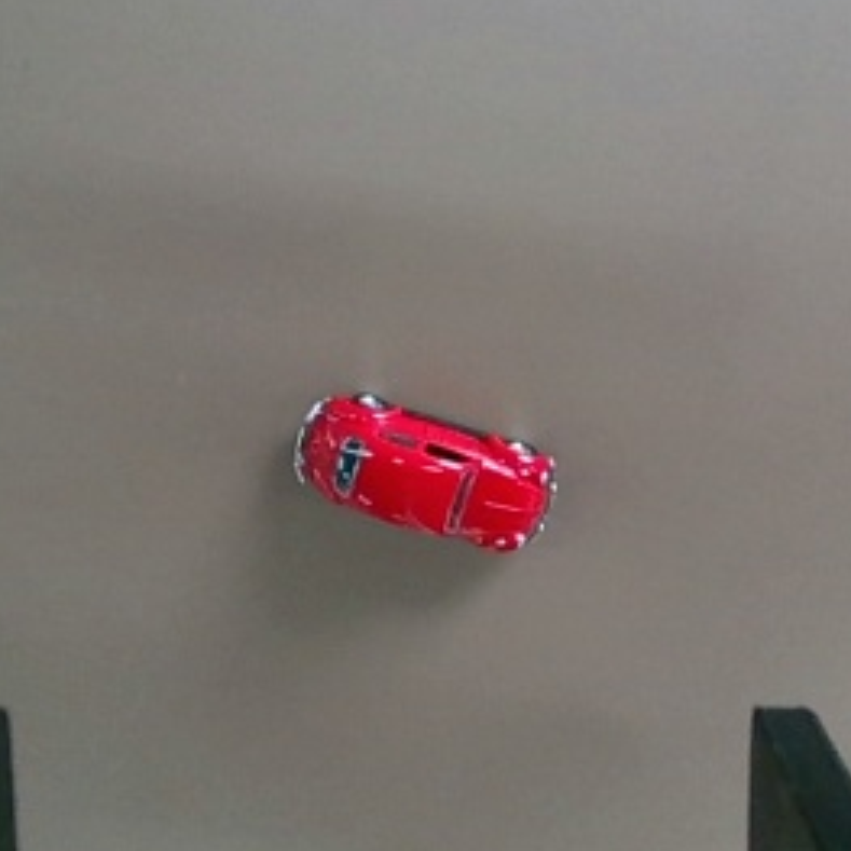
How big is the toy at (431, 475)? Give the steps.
Actual size ≈ 11.0 cm
Opposite edges: (298, 434), (545, 510)
Size in the image = √((545 - 298)² + (510 - 434)²) = 258 px
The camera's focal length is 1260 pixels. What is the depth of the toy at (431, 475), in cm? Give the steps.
Depth = focal length · actual size / size in the image = 1260 · 11.0 / 258 = 53.7 cm
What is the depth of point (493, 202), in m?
0.530
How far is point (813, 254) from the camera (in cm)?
53.4
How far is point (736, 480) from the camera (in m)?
0.554
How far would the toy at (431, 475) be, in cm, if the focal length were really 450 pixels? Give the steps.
Depth = focal length · actual size / size in the image = 450 · 11.0 / 258 = 19.2 cm
